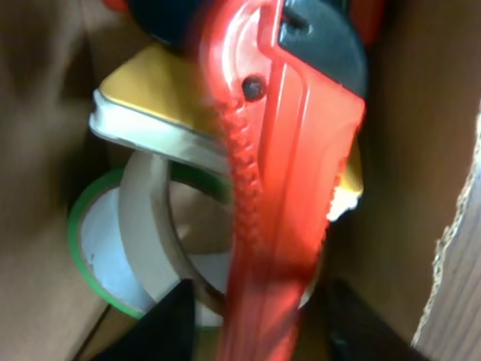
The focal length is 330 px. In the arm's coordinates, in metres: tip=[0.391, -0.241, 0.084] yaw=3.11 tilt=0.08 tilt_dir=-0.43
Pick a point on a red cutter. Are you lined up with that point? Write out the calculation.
Red cutter: at (284, 58)
Going straight down, the gripper lands at: (255, 295)
Error right in the picture ≈ 0.006 m
Error up in the picture ≈ 0.065 m
Picture right, in the arm's axes = (cos(yaw), sin(yaw)) = (cos(3.11), sin(3.11)) = (-1.000, 0.032)
Picture up, in the arm's axes = (-sin(yaw), cos(yaw)) = (-0.032, -1.000)
Move = error right × picture right + error up × picture up = 0.006 × (-1.000, 0.032) + 0.065 × (-0.032, -1.000) = (-0.008, -0.065) m
Goal = tip + move = (0.391, -0.241) + (-0.008, -0.065) = (0.383, -0.306) m
Distance to move = √((-0.008)² + (-0.065)²) = 0.065 m
Lined up (within 0.02 m)? 0.065 ≥ 0.02, so no
